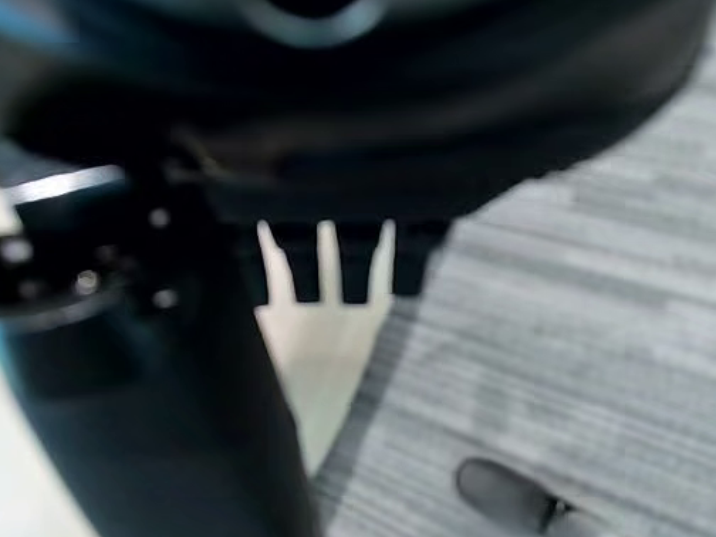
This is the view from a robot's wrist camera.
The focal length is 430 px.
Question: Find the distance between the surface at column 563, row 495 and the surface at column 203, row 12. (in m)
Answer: Estimated: 0.647 m.

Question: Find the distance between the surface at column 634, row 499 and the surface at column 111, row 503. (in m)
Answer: Estimated: 0.642 m.

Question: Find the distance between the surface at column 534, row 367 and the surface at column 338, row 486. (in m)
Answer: Estimated: 0.331 m.

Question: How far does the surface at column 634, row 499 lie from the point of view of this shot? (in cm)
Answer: I'd say 51.7 cm.

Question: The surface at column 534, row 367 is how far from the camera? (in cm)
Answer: Maybe 60.7 cm.

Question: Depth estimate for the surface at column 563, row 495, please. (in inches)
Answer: Its depth is about 21.0 in.

